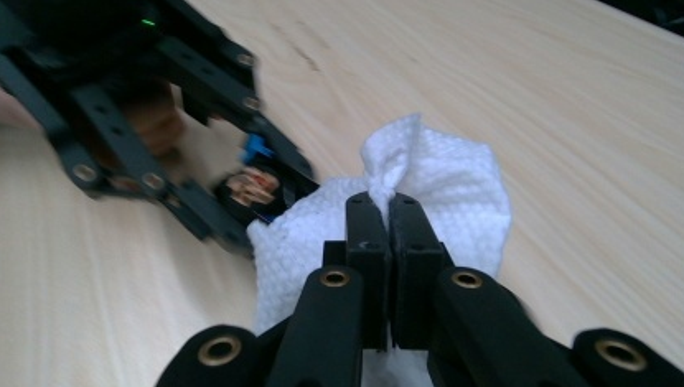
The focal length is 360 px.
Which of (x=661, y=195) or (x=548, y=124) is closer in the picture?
(x=661, y=195)

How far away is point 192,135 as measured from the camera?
244mm

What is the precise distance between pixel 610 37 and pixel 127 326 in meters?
0.450

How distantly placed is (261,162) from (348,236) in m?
0.079

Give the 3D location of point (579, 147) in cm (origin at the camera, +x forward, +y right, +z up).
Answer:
(24.1, 16.1, 3.1)

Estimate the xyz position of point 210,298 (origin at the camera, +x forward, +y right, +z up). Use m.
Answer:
(0.173, -0.064, -0.051)

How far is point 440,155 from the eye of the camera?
103 millimetres

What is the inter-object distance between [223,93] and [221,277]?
9.0cm

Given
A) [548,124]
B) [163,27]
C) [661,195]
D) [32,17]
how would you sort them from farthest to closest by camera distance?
[548,124] → [661,195] → [163,27] → [32,17]

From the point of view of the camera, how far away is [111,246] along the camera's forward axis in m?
0.190

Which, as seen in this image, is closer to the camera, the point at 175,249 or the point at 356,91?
the point at 175,249

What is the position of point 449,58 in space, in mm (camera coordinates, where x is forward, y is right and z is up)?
(311, 93, 118)

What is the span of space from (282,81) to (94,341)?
8.29 inches

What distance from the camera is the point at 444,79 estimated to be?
0.290 meters

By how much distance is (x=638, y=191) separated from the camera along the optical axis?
8.54 inches

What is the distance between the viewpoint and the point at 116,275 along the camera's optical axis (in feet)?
0.589

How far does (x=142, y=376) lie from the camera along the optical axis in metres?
0.151

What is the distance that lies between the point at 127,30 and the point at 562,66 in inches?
12.70

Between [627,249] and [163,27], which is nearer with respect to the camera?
[163,27]

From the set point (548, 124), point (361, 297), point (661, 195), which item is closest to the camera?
point (361, 297)

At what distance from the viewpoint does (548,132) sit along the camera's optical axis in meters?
0.251

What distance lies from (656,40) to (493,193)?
371 mm

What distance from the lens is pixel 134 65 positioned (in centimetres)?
15.4
